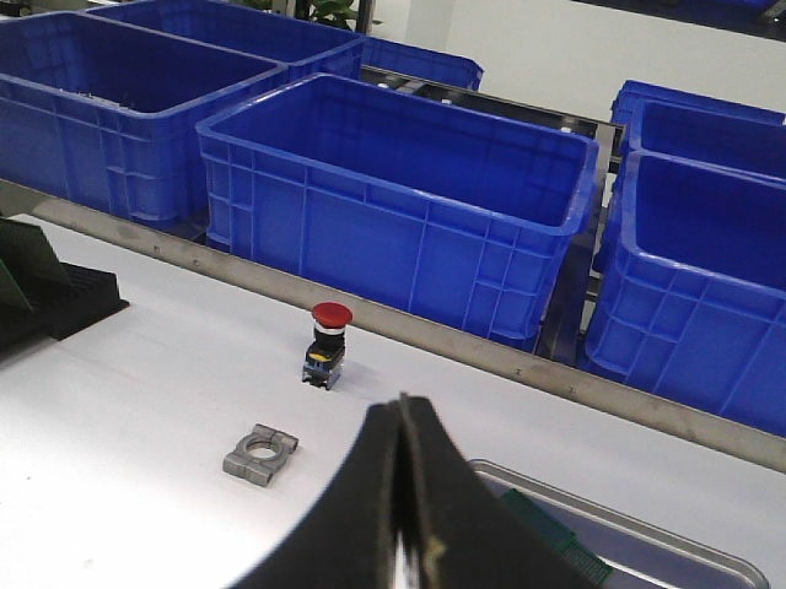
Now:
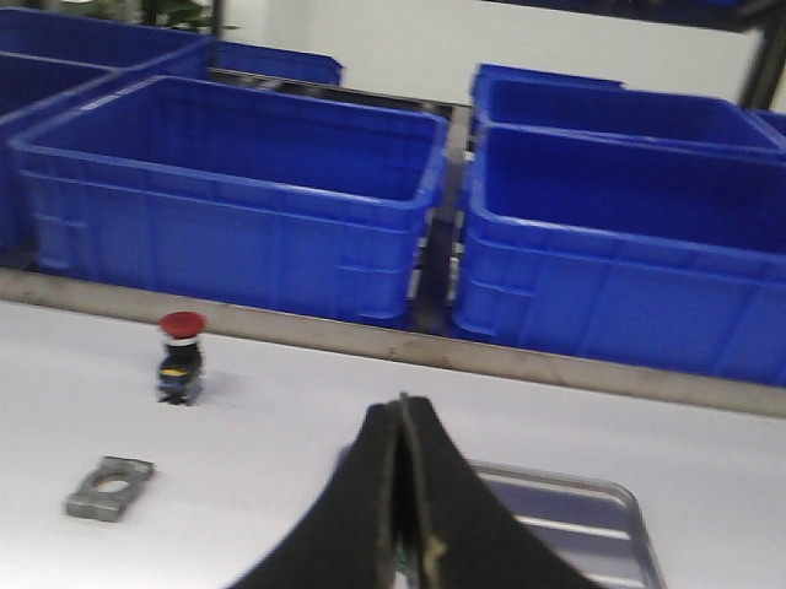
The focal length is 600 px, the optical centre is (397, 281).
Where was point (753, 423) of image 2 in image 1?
out of view
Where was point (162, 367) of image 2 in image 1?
[310, 351]
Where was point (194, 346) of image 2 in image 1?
[340, 337]
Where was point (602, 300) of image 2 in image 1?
[752, 356]
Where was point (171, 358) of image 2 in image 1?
[317, 344]
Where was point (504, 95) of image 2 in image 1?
[657, 119]
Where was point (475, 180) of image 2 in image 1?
[626, 212]
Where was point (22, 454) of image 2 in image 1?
[186, 412]
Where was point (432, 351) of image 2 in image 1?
[558, 377]
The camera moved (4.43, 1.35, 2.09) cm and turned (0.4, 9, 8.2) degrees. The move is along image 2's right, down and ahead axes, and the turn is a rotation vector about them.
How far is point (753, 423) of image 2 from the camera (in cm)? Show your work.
In image 1: out of view, so can't triangulate
Depth ≈ 59.5 cm
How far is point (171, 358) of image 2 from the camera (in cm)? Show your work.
In image 1: (317, 344)
Lens distortion: small
With the camera's turn undone = (317, 344) rotated by (-0.4, -9, -8.2) degrees = (229, 368)
Disparity in x = 229 - 171 = 58 px
Pixels from centre = 229 - 397 = -168 px
Depth = (focal length · move right - pixels from centre · move ahead) / disparity = (600 · 4.43 - (-168) · 2.09) / 58 = (2658 - (-351.12)) / 58 = 3009.12 / 58 = 51.9 cm
